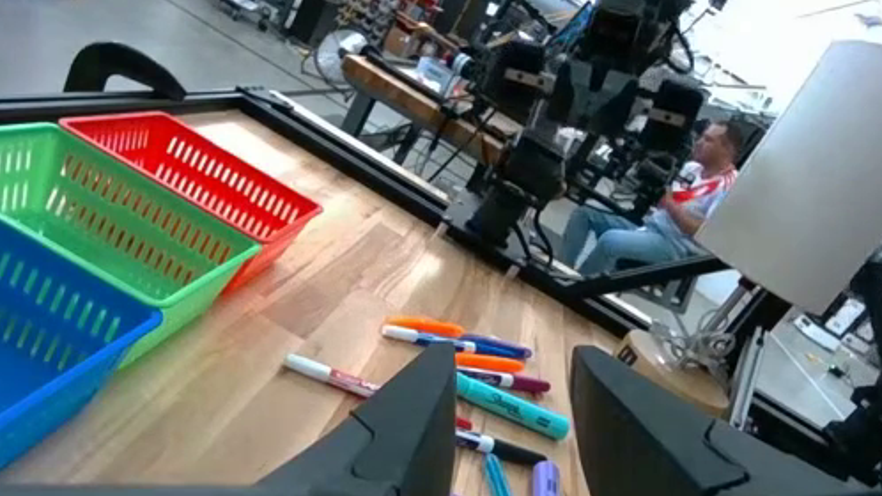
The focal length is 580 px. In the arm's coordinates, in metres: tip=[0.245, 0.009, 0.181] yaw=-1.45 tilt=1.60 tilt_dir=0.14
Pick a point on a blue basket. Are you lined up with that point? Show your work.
Blue basket: at (20, 330)
Where the gripper would land if lowered vertically: below the image
Offset right in the image ≈ -0.165 m
Offset up in the image ≈ 0.148 m
Image right, in the arm's axes = (cos(yaw), sin(yaw)) = (cos(-1.45), sin(-1.45)) = (0.121, -0.993)
Image up, in the arm's axes = (-sin(yaw), cos(yaw)) = (0.993, 0.121)
Move = offset right × image right + offset up × image up = -0.165 × (0.121, -0.993) + 0.148 × (0.993, 0.121) = (0.127, 0.182) m
Target = tip + move = (0.245, 0.009) + (0.127, 0.182) = (0.372, 0.191) m
Length of the move = √(0.127² + 0.182²) = 0.222 m
Lined up (within 0.02 m)? 0.222 ≥ 0.02, so no
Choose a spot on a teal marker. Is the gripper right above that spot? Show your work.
Teal marker: at (480, 394)
Where the gripper would land if lowered vertically: below the image
Offset right in the image ≈ 0.085 m
Offset up in the image ≈ 0.298 m
Image right, in the arm's axes = (cos(yaw), sin(yaw)) = (cos(-1.45), sin(-1.45)) = (0.121, -0.993)
Image up, in the arm's axes = (-sin(yaw), cos(yaw)) = (0.993, 0.121)
Move = offset right × image right + offset up × image up = 0.085 × (0.121, -0.993) + 0.298 × (0.993, 0.121) = (0.306, -0.048) m
Target = tip + move = (0.245, 0.009) + (0.306, -0.048) = (0.551, -0.039) m
Length of the move = √(0.306² + (-0.048)²) = 0.310 m
Lined up (within 0.02 m)? 0.310 ≥ 0.02, so no
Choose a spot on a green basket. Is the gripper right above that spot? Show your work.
Green basket: at (107, 217)
Where the gripper would land if lowered vertically: below the image
Offset right in the image ≈ -0.198 m
Offset up in the image ≈ 0.259 m
Image right, in the arm's axes = (cos(yaw), sin(yaw)) = (cos(-1.45), sin(-1.45)) = (0.121, -0.993)
Image up, in the arm's axes = (-sin(yaw), cos(yaw)) = (0.993, 0.121)
Move = offset right × image right + offset up × image up = -0.198 × (0.121, -0.993) + 0.259 × (0.993, 0.121) = (0.233, 0.228) m
Target = tip + move = (0.245, 0.009) + (0.233, 0.228) = (0.478, 0.237) m
Length of the move = √(0.233² + 0.228²) = 0.326 m
Lined up (within 0.02 m)? 0.326 ≥ 0.02, so no
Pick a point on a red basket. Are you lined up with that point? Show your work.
Red basket: at (146, 137)
Where the gripper would land if lowered vertically: below the image
Offset right in the image ≈ -0.239 m
Offset up in the image ≈ 0.359 m
Image right, in the arm's axes = (cos(yaw), sin(yaw)) = (cos(-1.45), sin(-1.45)) = (0.121, -0.993)
Image up, in the arm's axes = (-sin(yaw), cos(yaw)) = (0.993, 0.121)
Move = offset right × image right + offset up × image up = -0.239 × (0.121, -0.993) + 0.359 × (0.993, 0.121) = (0.328, 0.281) m
Target = tip + move = (0.245, 0.009) + (0.328, 0.281) = (0.573, 0.290) m
Length of the move = √(0.328² + 0.281²) = 0.432 m
Lined up (within 0.02 m)? 0.432 ≥ 0.02, so no
